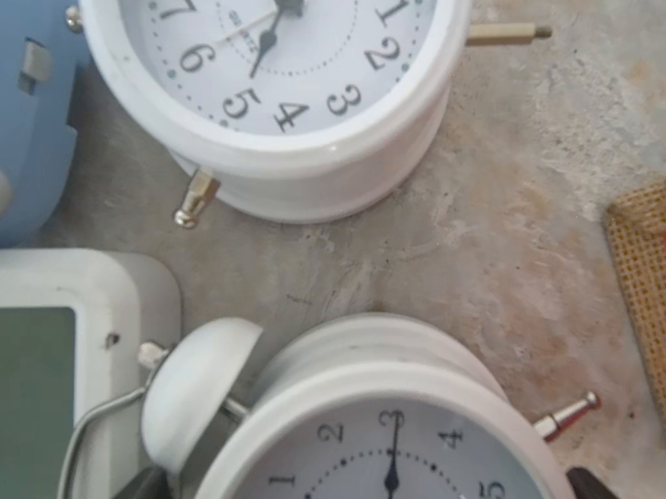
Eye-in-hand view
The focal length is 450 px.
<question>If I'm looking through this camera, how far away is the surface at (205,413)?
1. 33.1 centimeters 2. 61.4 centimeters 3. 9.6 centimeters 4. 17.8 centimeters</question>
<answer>3</answer>
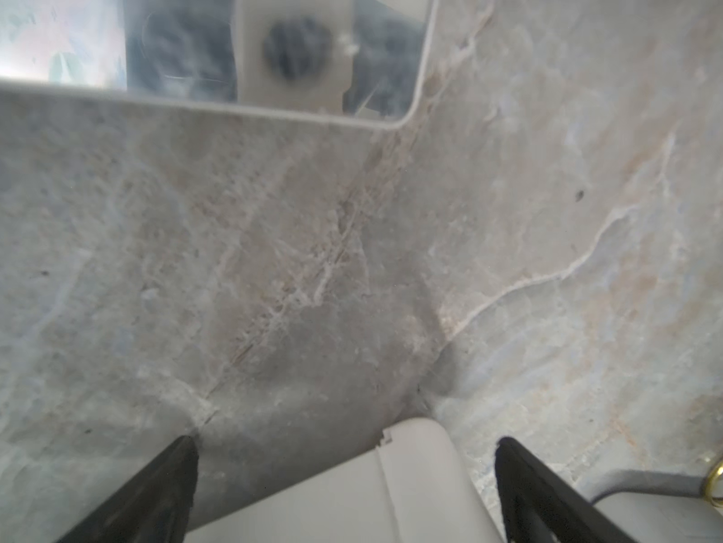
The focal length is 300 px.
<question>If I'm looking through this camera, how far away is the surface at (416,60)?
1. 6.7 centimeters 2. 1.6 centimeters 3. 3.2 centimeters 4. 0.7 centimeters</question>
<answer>1</answer>
